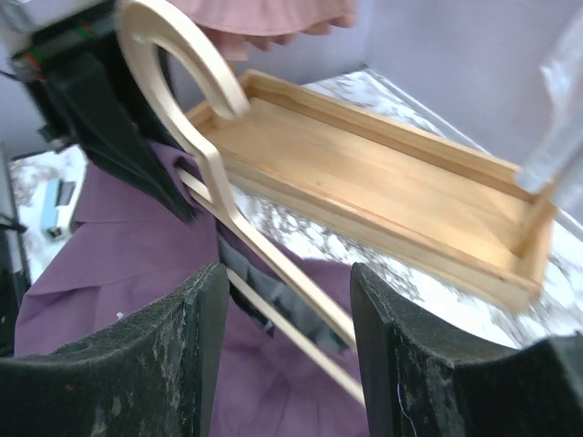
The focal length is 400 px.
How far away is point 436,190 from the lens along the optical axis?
627 millimetres

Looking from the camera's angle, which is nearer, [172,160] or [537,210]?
[172,160]

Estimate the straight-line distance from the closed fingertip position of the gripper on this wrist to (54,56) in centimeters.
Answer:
14.5

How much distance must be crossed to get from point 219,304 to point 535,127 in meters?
0.678

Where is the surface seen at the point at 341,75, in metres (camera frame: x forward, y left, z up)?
(0.918, -0.116, 0.334)

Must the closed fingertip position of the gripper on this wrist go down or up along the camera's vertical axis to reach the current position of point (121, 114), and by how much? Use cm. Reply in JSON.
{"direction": "up", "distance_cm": 7.5}

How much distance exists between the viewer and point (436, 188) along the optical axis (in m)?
0.630

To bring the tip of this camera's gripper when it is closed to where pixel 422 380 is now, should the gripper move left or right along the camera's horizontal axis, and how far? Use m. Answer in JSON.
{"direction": "right", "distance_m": 0.020}

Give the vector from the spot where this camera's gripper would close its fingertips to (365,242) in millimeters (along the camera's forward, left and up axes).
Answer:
(398, -105, -14)

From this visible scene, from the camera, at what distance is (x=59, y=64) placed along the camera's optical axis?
0.602 feet

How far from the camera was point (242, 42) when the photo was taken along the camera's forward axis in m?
0.463

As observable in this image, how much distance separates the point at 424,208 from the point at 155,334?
56.8 cm

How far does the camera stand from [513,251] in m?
0.547

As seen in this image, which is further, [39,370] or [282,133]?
[282,133]

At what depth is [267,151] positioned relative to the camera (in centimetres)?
66.9

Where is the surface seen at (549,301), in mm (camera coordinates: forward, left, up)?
(506, -340, -110)

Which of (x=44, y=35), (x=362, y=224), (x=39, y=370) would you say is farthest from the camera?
(x=362, y=224)

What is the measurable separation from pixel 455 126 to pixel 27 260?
2.447 feet

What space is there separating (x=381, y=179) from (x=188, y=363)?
0.576m

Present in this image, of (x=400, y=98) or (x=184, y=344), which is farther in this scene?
(x=400, y=98)

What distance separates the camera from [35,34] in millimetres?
182

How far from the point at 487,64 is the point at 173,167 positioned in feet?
2.082

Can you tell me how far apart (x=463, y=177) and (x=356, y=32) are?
16.96 inches

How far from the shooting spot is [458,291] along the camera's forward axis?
510 millimetres

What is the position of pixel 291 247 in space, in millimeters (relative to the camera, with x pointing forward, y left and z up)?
(547, -1, -40)

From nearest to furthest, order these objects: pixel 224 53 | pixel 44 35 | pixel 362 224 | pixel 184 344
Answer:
1. pixel 184 344
2. pixel 44 35
3. pixel 224 53
4. pixel 362 224

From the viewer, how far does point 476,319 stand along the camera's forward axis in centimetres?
48.4
